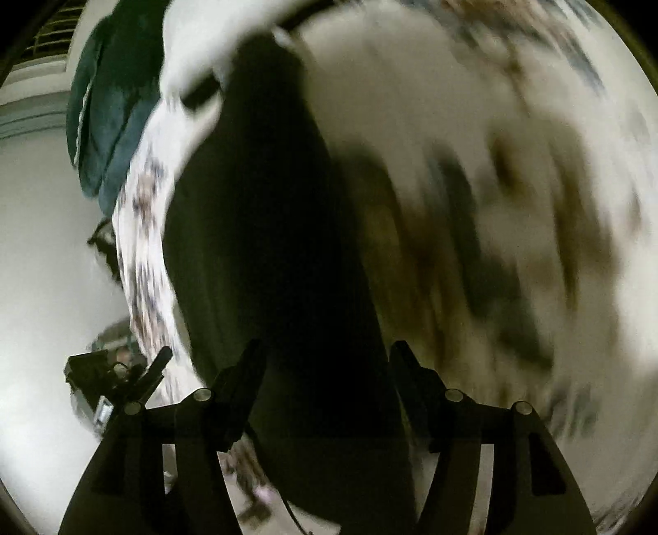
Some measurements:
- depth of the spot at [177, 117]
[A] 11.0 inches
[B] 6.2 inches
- A
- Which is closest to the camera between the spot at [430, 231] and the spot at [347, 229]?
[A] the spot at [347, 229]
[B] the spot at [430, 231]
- B
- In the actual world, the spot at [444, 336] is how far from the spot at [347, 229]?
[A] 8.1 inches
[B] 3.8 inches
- B
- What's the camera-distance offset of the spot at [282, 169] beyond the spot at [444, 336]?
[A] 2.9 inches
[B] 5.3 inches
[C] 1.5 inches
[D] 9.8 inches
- C
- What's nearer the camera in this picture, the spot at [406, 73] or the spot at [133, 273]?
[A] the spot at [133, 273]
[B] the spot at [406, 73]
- B
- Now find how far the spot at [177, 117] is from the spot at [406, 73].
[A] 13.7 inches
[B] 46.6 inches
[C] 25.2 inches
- A
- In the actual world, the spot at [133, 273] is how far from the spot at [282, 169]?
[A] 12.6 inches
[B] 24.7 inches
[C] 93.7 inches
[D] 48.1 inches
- B
